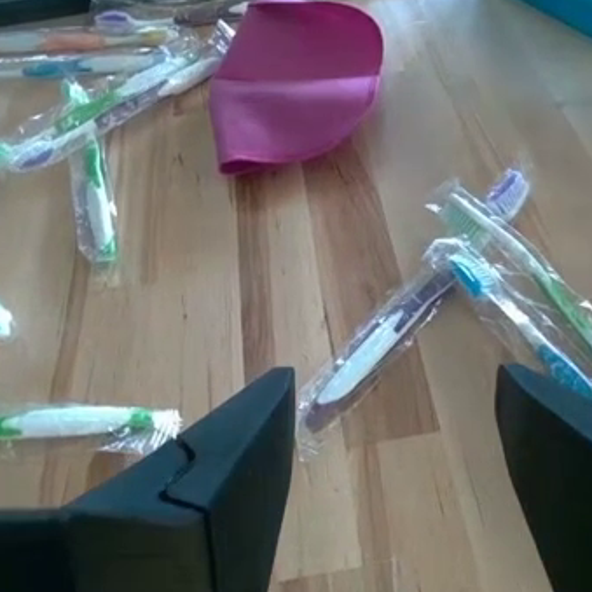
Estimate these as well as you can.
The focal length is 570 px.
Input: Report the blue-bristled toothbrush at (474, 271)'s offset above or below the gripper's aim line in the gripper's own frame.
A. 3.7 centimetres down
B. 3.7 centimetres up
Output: A
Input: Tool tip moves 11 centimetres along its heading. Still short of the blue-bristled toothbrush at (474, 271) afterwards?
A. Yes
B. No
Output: A
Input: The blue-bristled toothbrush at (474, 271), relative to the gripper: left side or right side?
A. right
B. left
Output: A
